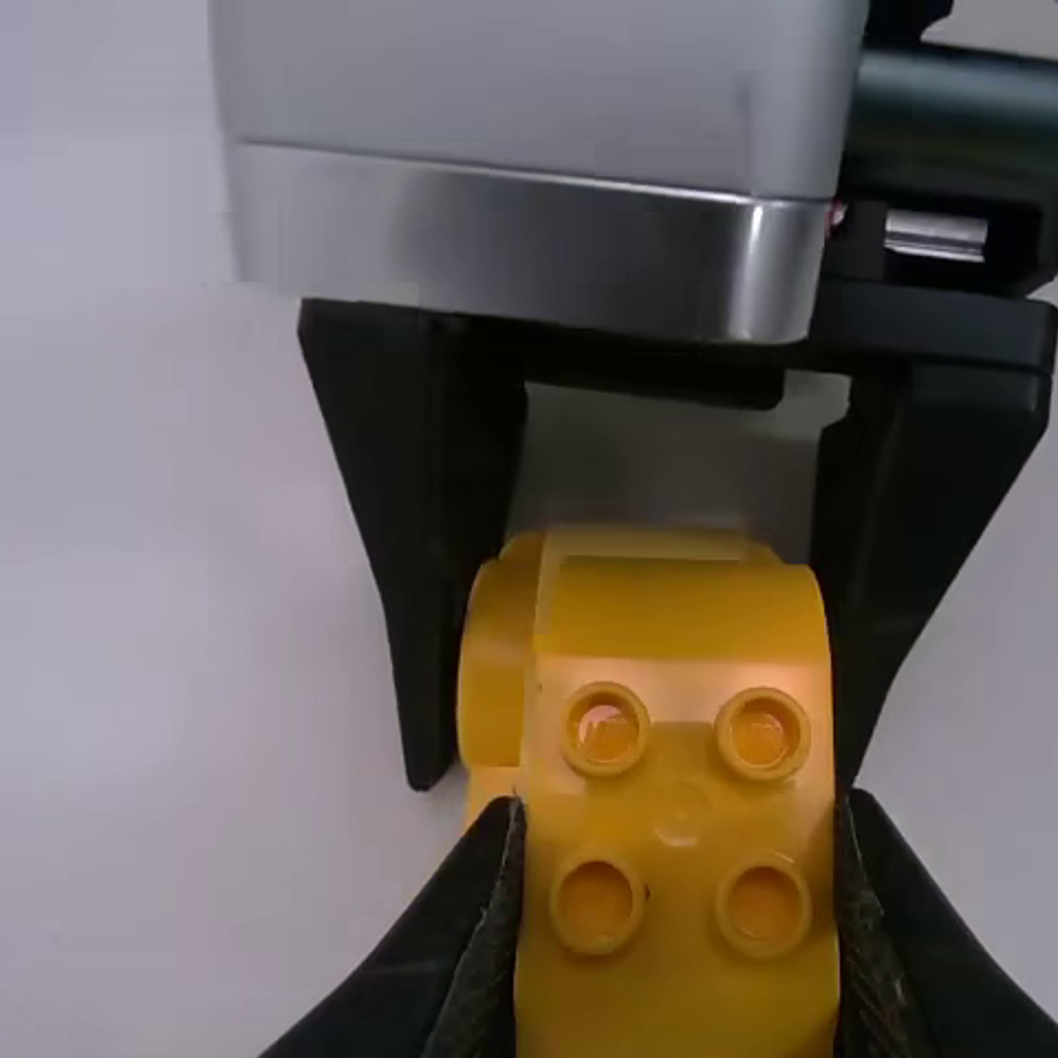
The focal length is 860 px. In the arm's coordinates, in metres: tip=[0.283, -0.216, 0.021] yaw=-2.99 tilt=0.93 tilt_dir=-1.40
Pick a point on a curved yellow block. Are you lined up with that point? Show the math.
Curved yellow block: at (679, 761)
Where the gripper would land if it went straight down: (653, 849)
Gap right in the image ≈ 0.003 m
Gap up in the image ≈ 0.008 m
Image right, in the arm's axes = (cos(yaw), sin(yaw)) = (cos(-2.99), sin(-2.99)) = (-0.989, -0.151)
Image up, in the arm's axes = (-sin(yaw), cos(yaw)) = (0.151, -0.989)
Move = gap right × image right + gap up × image up = 0.003 × (-0.989, -0.151) + 0.008 × (0.151, -0.989) = (-0.002, -0.008) m
Target = tip + move = (0.283, -0.216) + (-0.002, -0.008) = (0.281, -0.224) m
Distance to move = √((-0.002)² + (-0.008)²) = 0.008 m
Lined up (within 0.02 m)? 0.008 < 0.02, so yes
